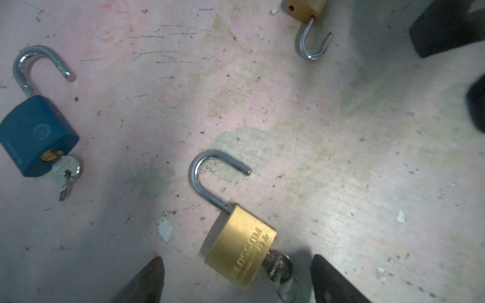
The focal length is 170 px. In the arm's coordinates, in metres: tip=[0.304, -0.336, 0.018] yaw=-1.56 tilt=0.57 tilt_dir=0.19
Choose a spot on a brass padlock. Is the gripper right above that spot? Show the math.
Brass padlock: pixel (240, 246)
Where the gripper would land: (234, 264)
Offset right in the picture: about 0.004 m
Offset up in the picture: about 0.010 m
Picture right, in the arm's axes = (cos(yaw), sin(yaw)) = (cos(-1.56), sin(-1.56)) = (0.011, -1.000)
Picture up, in the arm's axes = (-sin(yaw), cos(yaw)) = (1.000, 0.011)
Move = offset right * picture right + offset up * picture up = 0.004 * (0.011, -1.000) + 0.010 * (1.000, 0.011) = (0.010, -0.004) m
Target = tip + move = (0.304, -0.336) + (0.010, -0.004) = (0.314, -0.340) m
Distance to move = sqrt(0.010^2 + (-0.004)^2) = 0.011 m
Lined up (within 0.02 m)? 0.011 < 0.02, so yes
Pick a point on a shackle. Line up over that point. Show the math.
Shackle: pixel (195, 175)
Where the gripper would land: (234, 264)
Offset right in the picture: about -0.025 m
Offset up in the picture: about 0.046 m
Picture right, in the arm's axes = (cos(yaw), sin(yaw)) = (cos(-1.56), sin(-1.56)) = (0.011, -1.000)
Picture up, in the arm's axes = (-sin(yaw), cos(yaw)) = (1.000, 0.011)
Move = offset right * picture right + offset up * picture up = -0.025 * (0.011, -1.000) + 0.046 * (1.000, 0.011) = (0.046, 0.026) m
Target = tip + move = (0.304, -0.336) + (0.046, 0.026) = (0.350, -0.310) m
Distance to move = sqrt(0.046^2 + 0.026^2) = 0.053 m
Lined up before moving (within 0.02 m)? 0.053 >= 0.02, so no
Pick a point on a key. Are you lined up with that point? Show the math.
Key: pixel (278, 268)
Where the gripper would land: (234, 264)
Offset right in the picture: about 0.025 m
Offset up in the picture: about -0.003 m
Picture right, in the arm's axes = (cos(yaw), sin(yaw)) = (cos(-1.56), sin(-1.56)) = (0.011, -1.000)
Picture up, in the arm's axes = (-sin(yaw), cos(yaw)) = (1.000, 0.011)
Move = offset right * picture right + offset up * picture up = 0.025 * (0.011, -1.000) + (-0.003) * (1.000, 0.011) = (-0.003, -0.025) m
Target = tip + move = (0.304, -0.336) + (-0.003, -0.025) = (0.301, -0.361) m
Distance to move = sqrt((-0.003)^2 + (-0.025)^2) = 0.025 m
Lined up (within 0.02 m)? 0.025 >= 0.02, so no
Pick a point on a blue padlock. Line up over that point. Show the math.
Blue padlock: pixel (37, 136)
Where the gripper would land: (234, 264)
Offset right in the picture: about -0.121 m
Offset up in the picture: about 0.070 m
Picture right, in the arm's axes = (cos(yaw), sin(yaw)) = (cos(-1.56), sin(-1.56)) = (0.011, -1.000)
Picture up, in the arm's axes = (-sin(yaw), cos(yaw)) = (1.000, 0.011)
Move = offset right * picture right + offset up * picture up = -0.121 * (0.011, -1.000) + 0.070 * (1.000, 0.011) = (0.069, 0.122) m
Target = tip + move = (0.304, -0.336) + (0.069, 0.122) = (0.373, -0.214) m
Distance to move = sqrt(0.069^2 + 0.122^2) = 0.140 m
Lined up before moving (within 0.02 m)? 0.140 >= 0.02, so no
